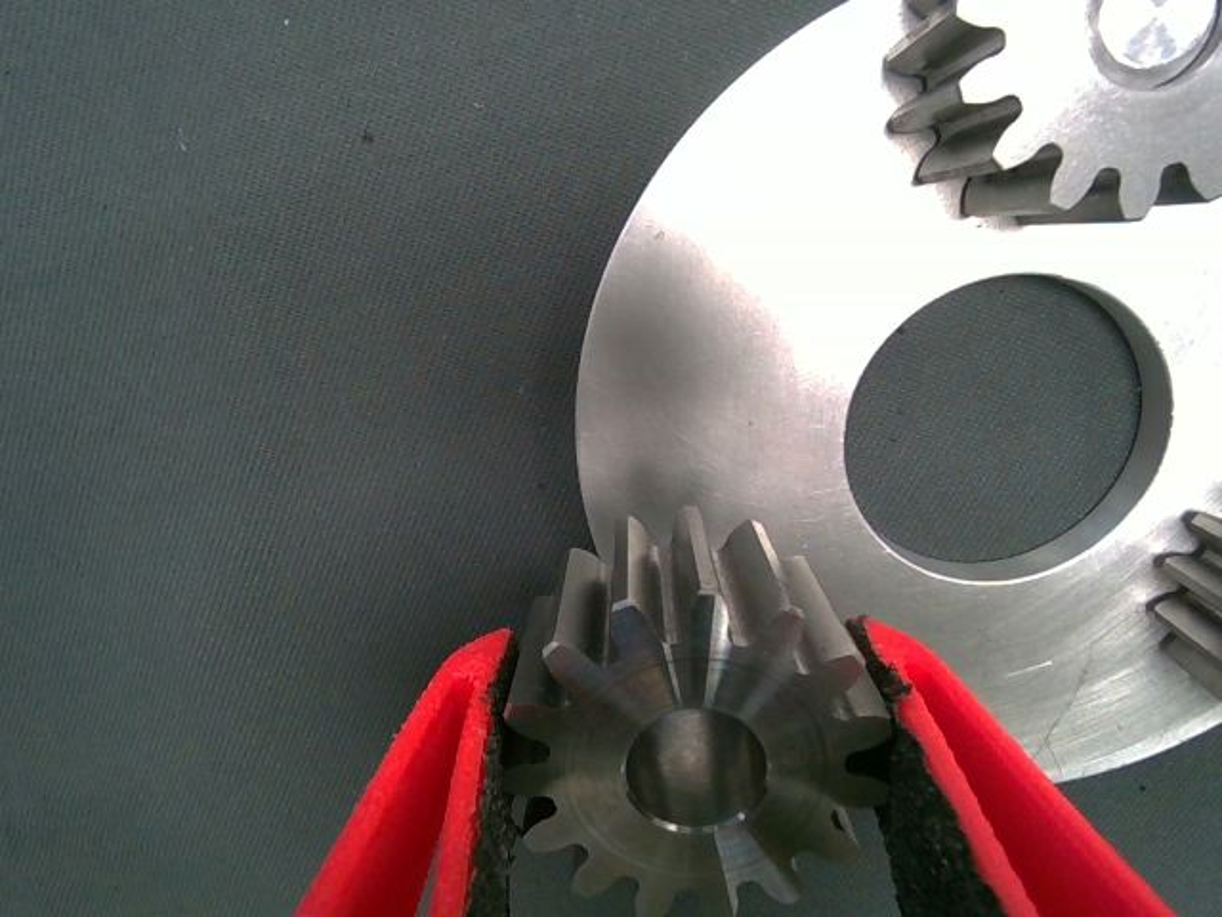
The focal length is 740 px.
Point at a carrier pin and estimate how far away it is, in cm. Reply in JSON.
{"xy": [1156, 29], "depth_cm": 7.3}
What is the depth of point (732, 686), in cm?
7.6
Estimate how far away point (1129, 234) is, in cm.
10.1
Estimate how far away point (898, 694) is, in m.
0.078
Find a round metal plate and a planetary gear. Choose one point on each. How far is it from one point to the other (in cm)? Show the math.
Round metal plate: at (743, 363), depth ≈ 11.0 cm
Planetary gear: at (697, 765), depth ≈ 8.0 cm
Difference in the image plane ≈ 4.9 cm
Depth difference = 11.0 - 8.0 = 3.0 cm
Straight-line distance = √(difference in the image plane² + depth difference²) = √(4.9² + 3.0²) = 5.7 cm
